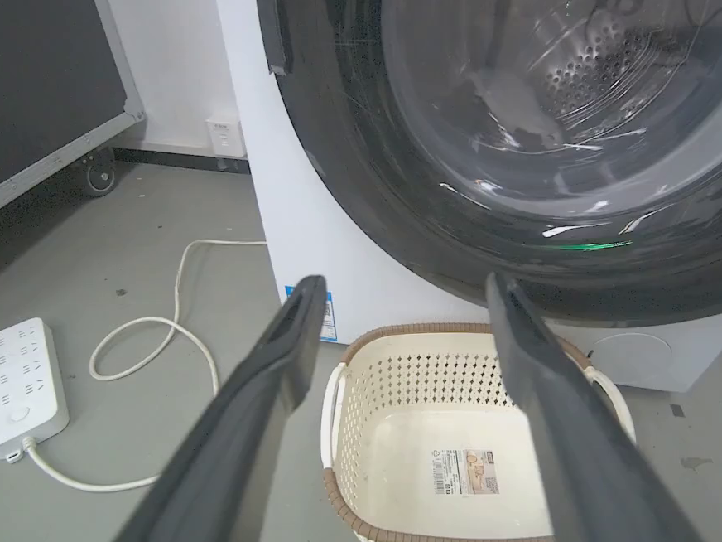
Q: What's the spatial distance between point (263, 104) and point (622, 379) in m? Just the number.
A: 0.593
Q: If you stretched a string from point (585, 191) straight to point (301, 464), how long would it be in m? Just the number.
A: 0.481
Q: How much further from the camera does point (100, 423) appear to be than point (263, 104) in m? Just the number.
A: 0.201
